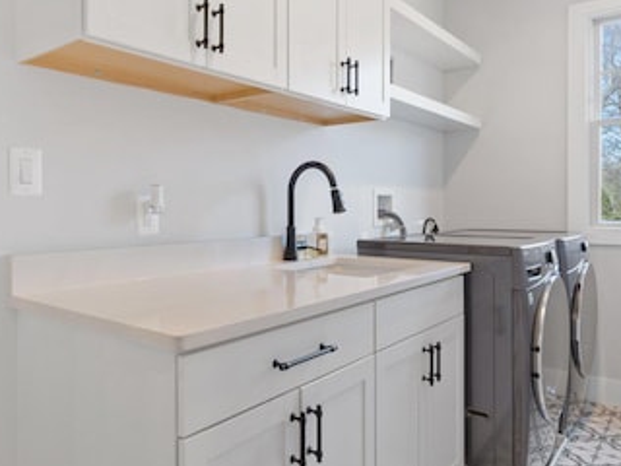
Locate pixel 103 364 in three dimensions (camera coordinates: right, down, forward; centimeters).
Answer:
(-41, 25, 100)

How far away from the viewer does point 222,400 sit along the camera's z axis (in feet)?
3.21

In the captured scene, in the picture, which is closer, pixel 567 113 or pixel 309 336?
pixel 309 336

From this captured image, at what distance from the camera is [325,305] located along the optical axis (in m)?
1.26

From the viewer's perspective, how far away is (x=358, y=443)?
4.68 feet

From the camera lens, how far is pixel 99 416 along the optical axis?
1.01m

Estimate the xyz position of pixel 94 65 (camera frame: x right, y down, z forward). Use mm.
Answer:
(-553, -428, 1275)

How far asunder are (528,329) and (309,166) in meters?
0.97

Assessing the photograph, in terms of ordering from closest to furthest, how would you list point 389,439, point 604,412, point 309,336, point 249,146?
point 309,336
point 389,439
point 249,146
point 604,412

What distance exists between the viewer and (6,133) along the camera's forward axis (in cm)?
120

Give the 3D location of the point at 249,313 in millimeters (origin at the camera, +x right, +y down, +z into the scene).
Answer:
(-130, 160, 1078)

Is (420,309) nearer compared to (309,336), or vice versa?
(309,336)

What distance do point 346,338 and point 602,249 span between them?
7.86 ft

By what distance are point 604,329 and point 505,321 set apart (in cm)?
149

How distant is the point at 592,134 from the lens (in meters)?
3.28

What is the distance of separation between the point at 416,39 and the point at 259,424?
241 cm

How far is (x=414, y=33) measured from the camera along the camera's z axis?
2.82 meters

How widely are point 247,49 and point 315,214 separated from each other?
1.05 metres

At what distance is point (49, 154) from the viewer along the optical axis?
1294mm

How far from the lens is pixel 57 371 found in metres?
1.12

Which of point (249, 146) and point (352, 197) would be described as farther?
point (352, 197)

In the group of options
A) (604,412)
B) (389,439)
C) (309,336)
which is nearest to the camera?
(309,336)

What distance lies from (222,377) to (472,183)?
113 inches
